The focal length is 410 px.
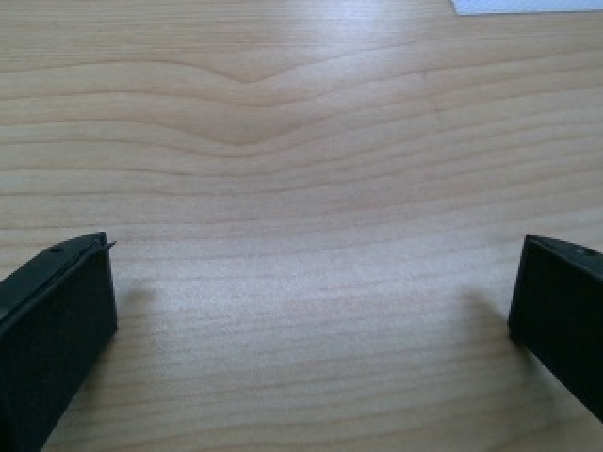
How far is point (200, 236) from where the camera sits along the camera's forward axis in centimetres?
11.0

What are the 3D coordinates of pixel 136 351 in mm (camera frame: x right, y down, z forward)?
(-40, 30, 96)

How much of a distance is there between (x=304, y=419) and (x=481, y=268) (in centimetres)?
6.0

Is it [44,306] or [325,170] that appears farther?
[325,170]

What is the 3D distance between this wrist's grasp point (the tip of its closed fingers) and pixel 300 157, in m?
0.03

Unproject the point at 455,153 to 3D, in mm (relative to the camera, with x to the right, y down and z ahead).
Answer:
(46, -22, 126)

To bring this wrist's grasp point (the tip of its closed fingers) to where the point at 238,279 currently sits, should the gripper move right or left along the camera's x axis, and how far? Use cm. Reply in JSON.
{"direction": "left", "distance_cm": 1.9}

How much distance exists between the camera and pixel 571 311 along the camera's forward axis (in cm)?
7.6

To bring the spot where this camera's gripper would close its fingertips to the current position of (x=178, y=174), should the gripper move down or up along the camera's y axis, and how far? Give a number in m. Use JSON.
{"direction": "up", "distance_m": 0.023}

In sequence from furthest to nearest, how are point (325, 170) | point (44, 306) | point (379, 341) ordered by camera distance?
point (325, 170)
point (379, 341)
point (44, 306)

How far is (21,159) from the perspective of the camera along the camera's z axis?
0.383 ft

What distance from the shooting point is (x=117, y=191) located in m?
0.11

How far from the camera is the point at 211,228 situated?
11.1cm

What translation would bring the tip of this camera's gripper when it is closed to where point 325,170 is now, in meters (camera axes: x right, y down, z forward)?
(0.005, -0.024, 0.007)

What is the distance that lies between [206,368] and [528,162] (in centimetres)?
10.8

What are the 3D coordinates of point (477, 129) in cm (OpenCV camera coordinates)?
(5.4, -3.0, 13.0)

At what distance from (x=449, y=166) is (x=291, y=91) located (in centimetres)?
5.5

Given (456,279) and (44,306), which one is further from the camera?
(456,279)

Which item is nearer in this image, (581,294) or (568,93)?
(581,294)

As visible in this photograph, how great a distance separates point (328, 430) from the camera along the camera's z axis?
9.1 centimetres

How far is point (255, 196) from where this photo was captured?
11.6 centimetres

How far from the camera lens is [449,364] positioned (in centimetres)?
10.0

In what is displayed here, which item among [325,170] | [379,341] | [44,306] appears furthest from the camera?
[325,170]

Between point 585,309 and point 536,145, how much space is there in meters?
0.07

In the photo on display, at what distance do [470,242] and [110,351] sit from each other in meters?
0.10

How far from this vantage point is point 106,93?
129 millimetres

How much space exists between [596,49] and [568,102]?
0.03 m
